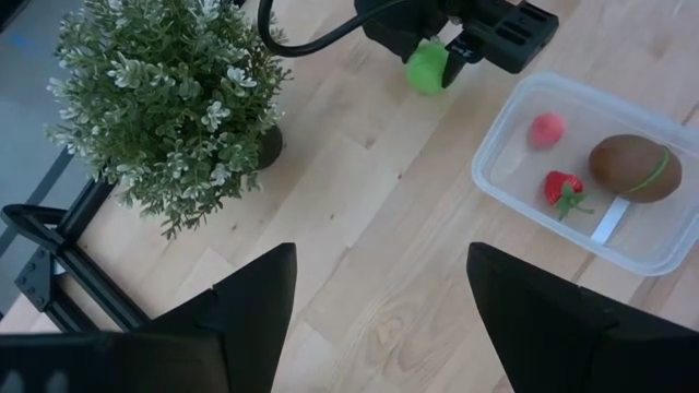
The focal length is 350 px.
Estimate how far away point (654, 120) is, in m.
0.286
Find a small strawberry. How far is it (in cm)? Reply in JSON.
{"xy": [564, 190], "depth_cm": 31.2}
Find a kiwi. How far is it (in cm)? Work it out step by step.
Location: (635, 164)
Edge pixels: (623, 196), (648, 139)
Apparent size = √((648 - 623)² + (196 - 139)²) = 62 px
Actual size ≈ 5.0 cm
Depth = focal length · actual size / apparent size = 350 · 5.0 / 62 = 28.2 cm
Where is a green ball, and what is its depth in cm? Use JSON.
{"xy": [430, 55], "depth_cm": 34.8}
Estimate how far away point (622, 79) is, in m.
0.343
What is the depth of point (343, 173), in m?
0.391
